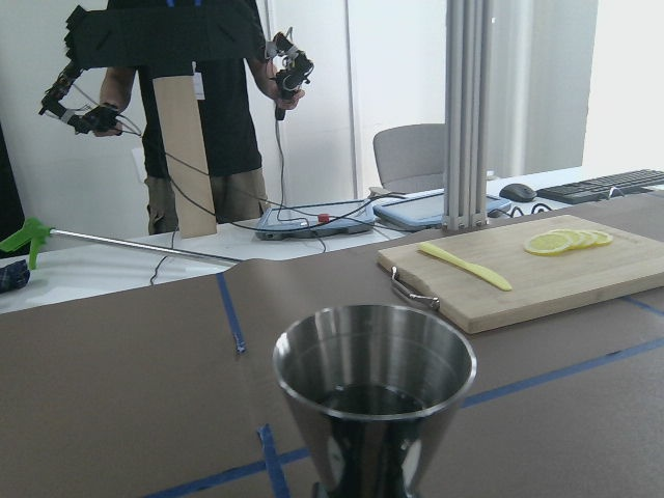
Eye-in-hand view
lens-to-point (402, 146) distance: 226.8 centimeters.
closer one (point (612, 241), point (200, 340)): Point (200, 340).
est. distance point (402, 146) to point (526, 260): 175.8 centimeters.
point (217, 470) distance from lens: 33.1 centimeters.
point (398, 298) z-depth: 56.0 centimeters.
point (2, 287) or point (526, 260) in front: Point (526, 260).
